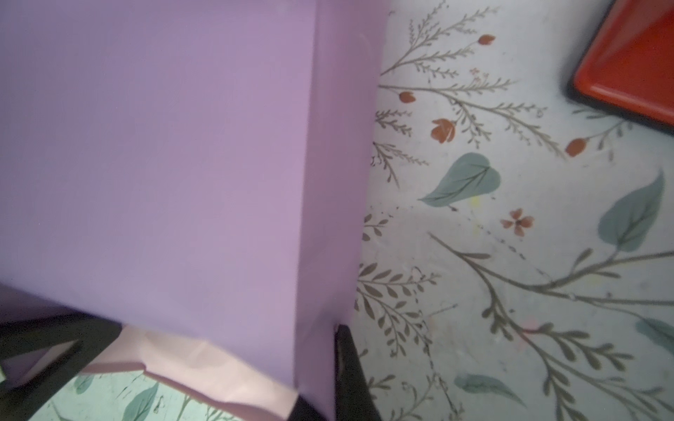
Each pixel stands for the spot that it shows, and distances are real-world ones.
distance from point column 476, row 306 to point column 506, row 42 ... 11.6 cm
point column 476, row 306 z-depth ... 10.0 cm
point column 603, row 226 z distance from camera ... 9.3 cm
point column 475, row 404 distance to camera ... 9.5 cm
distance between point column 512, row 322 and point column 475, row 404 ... 3.4 cm
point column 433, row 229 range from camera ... 10.9 cm
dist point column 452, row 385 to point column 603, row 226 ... 8.5 cm
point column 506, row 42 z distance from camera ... 11.3 cm
